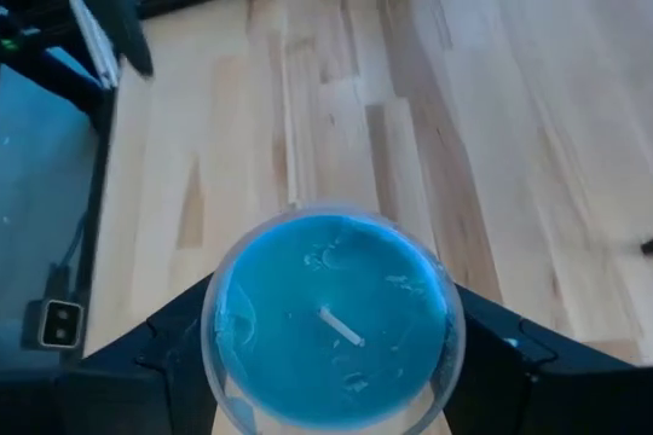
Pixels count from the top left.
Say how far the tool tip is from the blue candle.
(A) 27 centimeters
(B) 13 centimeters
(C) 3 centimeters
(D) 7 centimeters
C
